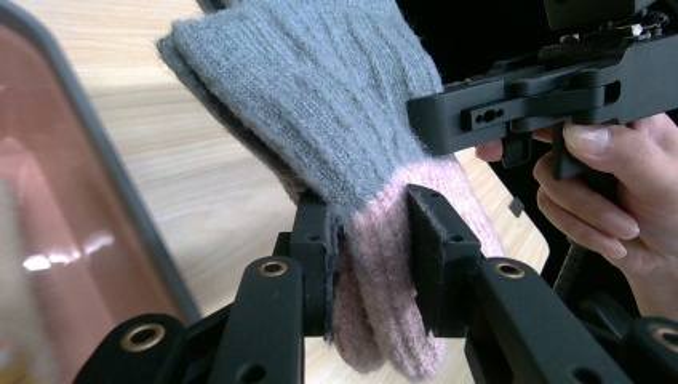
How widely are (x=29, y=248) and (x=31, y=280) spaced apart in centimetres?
1.8

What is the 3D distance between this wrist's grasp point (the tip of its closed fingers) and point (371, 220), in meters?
0.025

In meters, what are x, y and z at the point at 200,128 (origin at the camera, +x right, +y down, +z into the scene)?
(-0.113, -0.052, 0.284)

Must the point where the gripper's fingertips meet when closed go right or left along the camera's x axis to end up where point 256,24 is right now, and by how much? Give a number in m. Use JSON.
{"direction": "left", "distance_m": 0.031}

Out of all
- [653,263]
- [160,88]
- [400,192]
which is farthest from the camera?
[160,88]

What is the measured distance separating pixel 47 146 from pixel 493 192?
51.7cm

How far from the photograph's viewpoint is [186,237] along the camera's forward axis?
232 millimetres

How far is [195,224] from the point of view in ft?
0.789

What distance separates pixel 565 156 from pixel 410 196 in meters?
0.121

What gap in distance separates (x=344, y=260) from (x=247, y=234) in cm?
18.4

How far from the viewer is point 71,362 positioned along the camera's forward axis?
0.169m

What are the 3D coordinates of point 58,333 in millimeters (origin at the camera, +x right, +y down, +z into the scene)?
(-140, 70, 171)

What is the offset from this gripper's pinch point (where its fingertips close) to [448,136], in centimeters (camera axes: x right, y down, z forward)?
(3.4, -2.9, 2.4)

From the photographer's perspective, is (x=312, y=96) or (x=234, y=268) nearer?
(x=312, y=96)

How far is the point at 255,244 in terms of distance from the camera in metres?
0.259

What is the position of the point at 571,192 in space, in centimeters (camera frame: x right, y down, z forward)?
(12.7, 0.0, 18.8)

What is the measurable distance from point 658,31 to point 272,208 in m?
0.251

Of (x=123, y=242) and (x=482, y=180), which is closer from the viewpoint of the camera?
(x=123, y=242)

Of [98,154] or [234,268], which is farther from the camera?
[234,268]

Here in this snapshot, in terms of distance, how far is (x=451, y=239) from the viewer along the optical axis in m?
0.073

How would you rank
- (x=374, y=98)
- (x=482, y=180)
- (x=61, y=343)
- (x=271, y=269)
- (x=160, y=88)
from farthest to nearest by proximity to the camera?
(x=482, y=180) > (x=160, y=88) > (x=61, y=343) > (x=374, y=98) > (x=271, y=269)

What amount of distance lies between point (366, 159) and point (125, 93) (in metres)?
0.248

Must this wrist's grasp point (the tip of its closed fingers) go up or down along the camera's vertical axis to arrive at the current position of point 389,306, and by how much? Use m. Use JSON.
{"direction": "down", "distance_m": 0.021}

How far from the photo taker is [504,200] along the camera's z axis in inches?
20.93

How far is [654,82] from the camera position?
0.142 meters

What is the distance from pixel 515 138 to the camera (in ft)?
0.588

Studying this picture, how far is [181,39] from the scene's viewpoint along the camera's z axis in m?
0.079
